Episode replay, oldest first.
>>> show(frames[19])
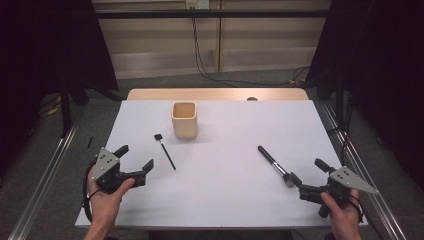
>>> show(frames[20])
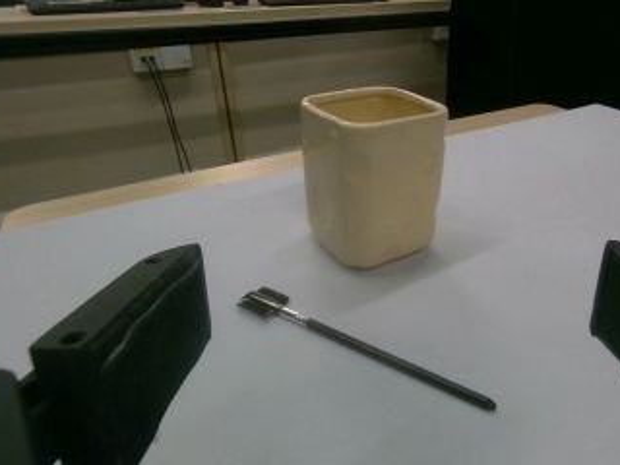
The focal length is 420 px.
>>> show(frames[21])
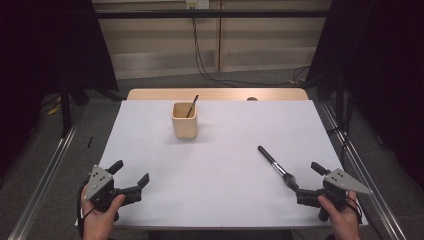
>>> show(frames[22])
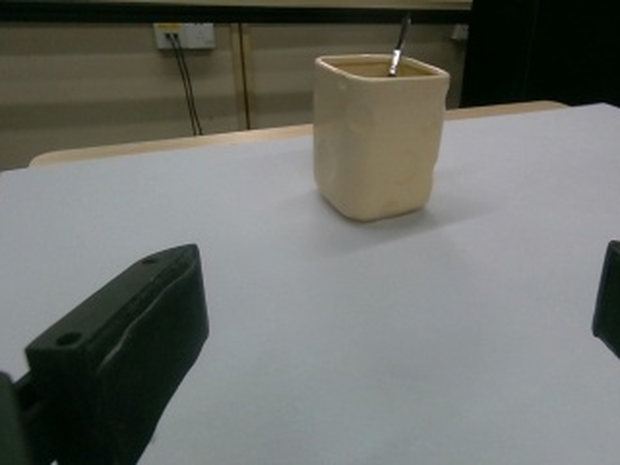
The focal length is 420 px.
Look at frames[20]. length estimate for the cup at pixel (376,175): 135 mm
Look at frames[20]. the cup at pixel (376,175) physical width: 95 mm
